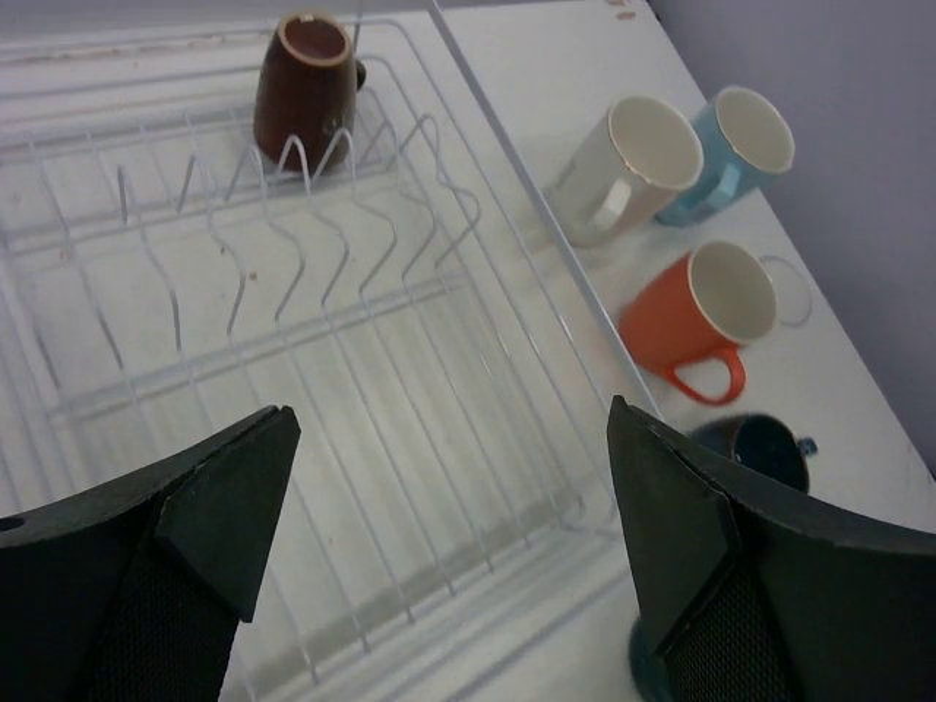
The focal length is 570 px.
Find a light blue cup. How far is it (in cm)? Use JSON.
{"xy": [746, 138], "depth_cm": 47.6}
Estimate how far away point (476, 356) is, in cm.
42.7
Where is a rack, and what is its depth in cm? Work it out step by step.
Location: (193, 285)
Edges: (144, 103), (426, 650)
Size in the image = sqrt((426 - 144)^2 + (650 - 103)^2) = 615 px
Physical size: about 41.4 cm
Depth = focal length * physical size / size in the image = 570 * 41.4 / 615 = 38.4 cm
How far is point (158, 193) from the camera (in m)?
0.380
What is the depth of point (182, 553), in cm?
10.0
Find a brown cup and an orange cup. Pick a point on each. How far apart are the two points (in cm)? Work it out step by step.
Brown cup: at (310, 73), depth: about 33.0 cm
Orange cup: at (729, 315), depth: about 44.0 cm
Gap in the image plane: about 32.1 cm
Depth gap = 44.0 - 33.0 = 11.0 cm
Distance = sqrt(gap in the image plane^2 + depth gap^2) = sqrt(32.1^2 + 11.0^2) = 33.9 cm
